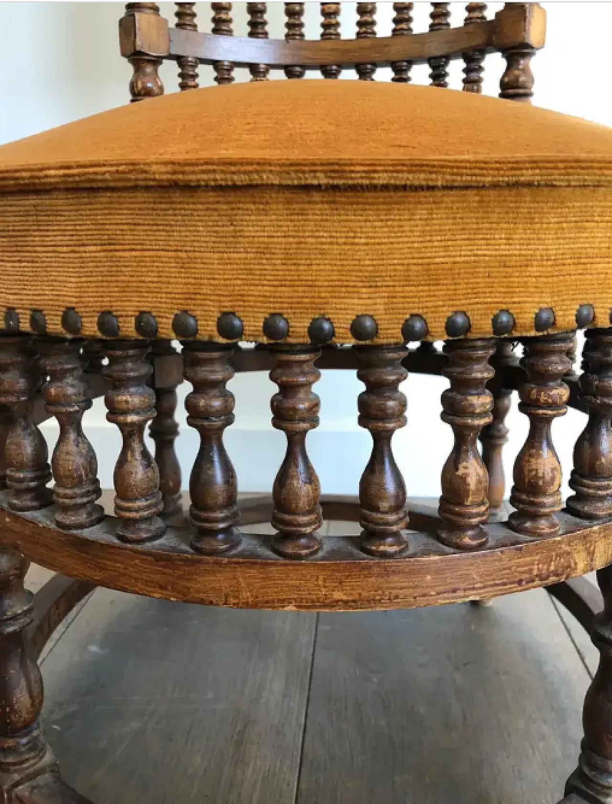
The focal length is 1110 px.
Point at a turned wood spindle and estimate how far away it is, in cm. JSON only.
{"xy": [382, 458], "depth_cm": 58.7}
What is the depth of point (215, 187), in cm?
53.1
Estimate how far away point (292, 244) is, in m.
0.538
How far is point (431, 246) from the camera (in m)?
0.540
